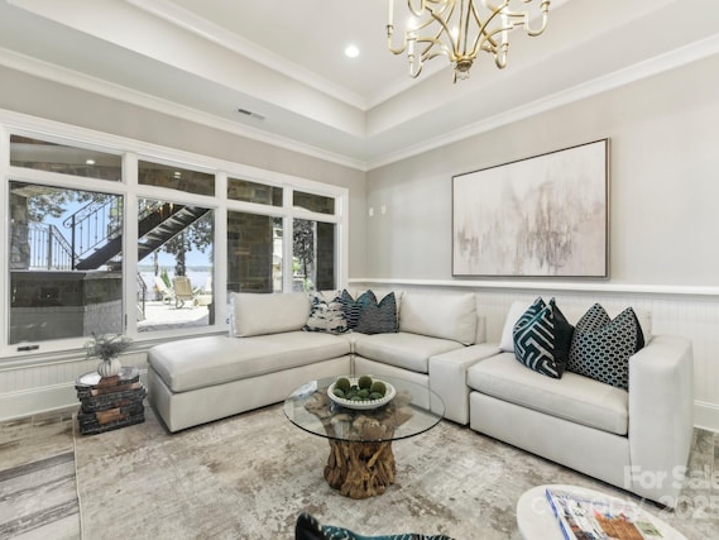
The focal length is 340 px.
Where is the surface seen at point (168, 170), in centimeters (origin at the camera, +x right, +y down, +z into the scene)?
(-195, -102, 345)

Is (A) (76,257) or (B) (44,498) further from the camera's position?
(A) (76,257)

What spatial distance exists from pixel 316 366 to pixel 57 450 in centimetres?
185

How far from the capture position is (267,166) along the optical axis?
4103mm

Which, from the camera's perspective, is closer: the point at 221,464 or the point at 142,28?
the point at 221,464

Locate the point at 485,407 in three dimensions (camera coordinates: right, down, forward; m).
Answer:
(0.86, 0.94, 2.38)

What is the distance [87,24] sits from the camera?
91.7 inches

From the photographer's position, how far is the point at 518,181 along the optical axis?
3.46 meters

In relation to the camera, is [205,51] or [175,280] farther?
[175,280]

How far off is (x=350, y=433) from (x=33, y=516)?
155 centimetres

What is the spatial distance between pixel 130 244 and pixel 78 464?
189 cm

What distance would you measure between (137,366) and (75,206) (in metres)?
1.54

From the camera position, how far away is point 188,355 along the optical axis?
101 inches

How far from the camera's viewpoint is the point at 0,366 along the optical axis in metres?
2.55

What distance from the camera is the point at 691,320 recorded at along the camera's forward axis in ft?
8.54

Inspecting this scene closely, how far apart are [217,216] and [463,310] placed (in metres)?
2.76

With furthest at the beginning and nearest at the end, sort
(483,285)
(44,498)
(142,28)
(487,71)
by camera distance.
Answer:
1. (483,285)
2. (487,71)
3. (142,28)
4. (44,498)

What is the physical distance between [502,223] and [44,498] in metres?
3.94

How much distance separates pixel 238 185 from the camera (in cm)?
396

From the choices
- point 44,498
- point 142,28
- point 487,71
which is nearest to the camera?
point 44,498

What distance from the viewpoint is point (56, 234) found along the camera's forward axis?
114 inches

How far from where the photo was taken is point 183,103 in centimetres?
332

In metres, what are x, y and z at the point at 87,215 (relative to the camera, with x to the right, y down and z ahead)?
(-2.46, -0.49, 3.04)
